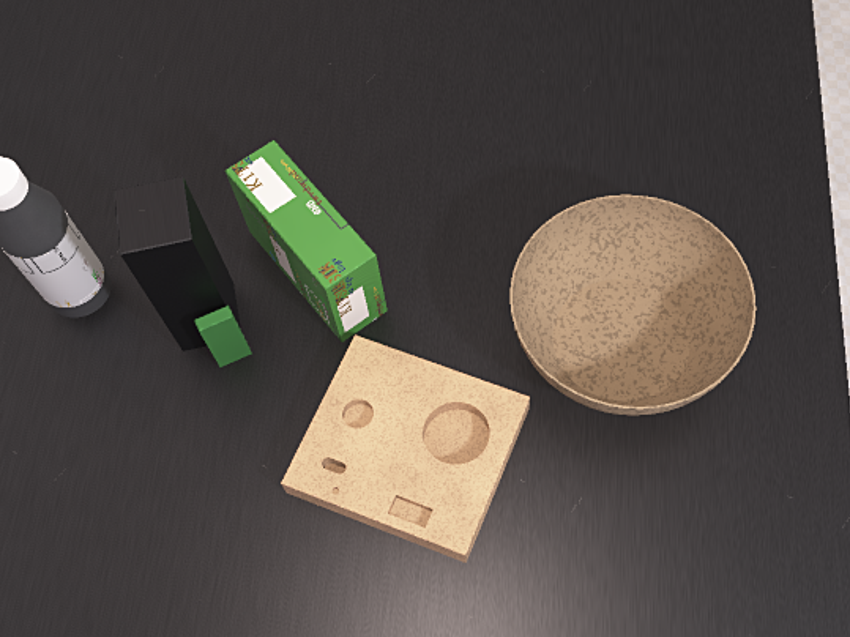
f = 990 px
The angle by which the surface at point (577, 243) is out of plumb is 28°.
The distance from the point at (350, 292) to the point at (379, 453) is 4 inches.
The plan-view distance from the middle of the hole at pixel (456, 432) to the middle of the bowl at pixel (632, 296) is 5 inches.
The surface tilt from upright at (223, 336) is 0°.
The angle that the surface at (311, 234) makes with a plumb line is 90°.
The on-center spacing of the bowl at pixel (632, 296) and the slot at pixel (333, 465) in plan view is 8 inches.
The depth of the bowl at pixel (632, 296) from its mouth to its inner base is 2 inches.
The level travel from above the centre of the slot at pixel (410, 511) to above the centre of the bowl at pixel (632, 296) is 8 inches.
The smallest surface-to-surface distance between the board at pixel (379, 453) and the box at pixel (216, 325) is 3 inches.
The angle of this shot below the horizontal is 62°.
